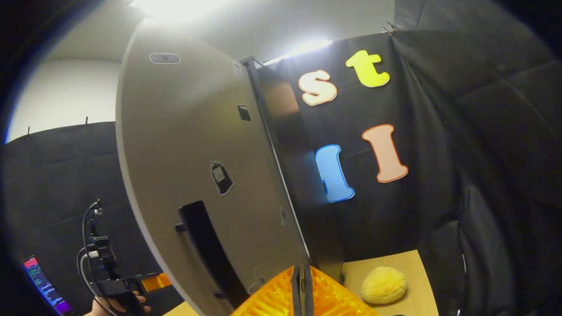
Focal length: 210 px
Which one is farther, camera-wise: the yellow fuzzy ball at 383,285 or point 359,213?
point 359,213

For my depth test, please say which of point 180,97 and point 401,285 is the farther object.
point 401,285

From the camera's point of view, which is nearer: point 229,99 or point 413,55?
point 229,99

Say whether point 268,128 sits closer to the lens than point 388,157 does. Reply YES or NO.
YES

